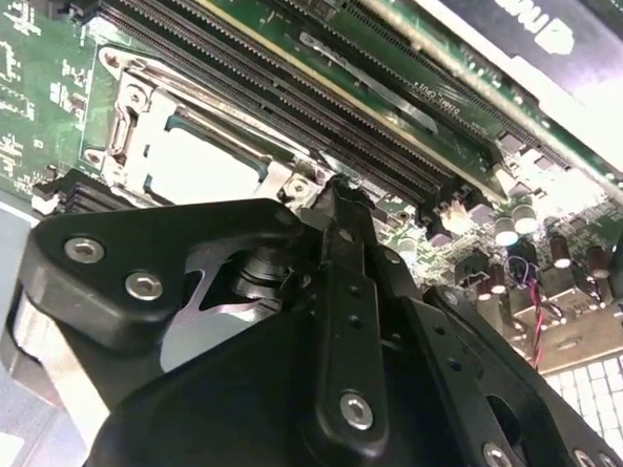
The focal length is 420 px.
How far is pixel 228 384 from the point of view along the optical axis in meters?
0.065

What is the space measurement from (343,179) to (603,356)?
121 millimetres

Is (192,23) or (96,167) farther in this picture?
(96,167)

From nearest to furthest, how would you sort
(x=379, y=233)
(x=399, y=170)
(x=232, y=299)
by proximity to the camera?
(x=232, y=299)
(x=399, y=170)
(x=379, y=233)

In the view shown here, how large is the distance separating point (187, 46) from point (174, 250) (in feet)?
0.281

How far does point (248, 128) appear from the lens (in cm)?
15.6

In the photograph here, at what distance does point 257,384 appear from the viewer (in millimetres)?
68

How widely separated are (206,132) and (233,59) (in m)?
0.032

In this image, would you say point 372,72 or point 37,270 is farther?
point 372,72

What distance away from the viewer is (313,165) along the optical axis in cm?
16.2

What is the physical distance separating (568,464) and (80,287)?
3.46 inches

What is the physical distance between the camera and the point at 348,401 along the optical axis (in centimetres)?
6.3

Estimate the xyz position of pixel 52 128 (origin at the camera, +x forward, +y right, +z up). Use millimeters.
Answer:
(179, -113, 46)

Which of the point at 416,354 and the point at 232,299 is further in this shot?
the point at 232,299

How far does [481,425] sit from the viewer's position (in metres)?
0.068

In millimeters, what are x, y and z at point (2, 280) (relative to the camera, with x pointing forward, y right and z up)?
(202, -150, -23)

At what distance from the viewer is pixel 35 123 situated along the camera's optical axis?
0.588ft

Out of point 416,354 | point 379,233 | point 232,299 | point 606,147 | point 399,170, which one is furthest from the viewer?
point 379,233

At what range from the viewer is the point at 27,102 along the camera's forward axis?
6.73 inches

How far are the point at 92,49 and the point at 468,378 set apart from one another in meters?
0.158

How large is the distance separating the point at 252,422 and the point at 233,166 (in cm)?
11.8

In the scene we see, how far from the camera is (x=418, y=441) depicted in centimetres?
6.9

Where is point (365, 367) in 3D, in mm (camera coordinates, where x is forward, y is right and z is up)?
(71, 9, -23)
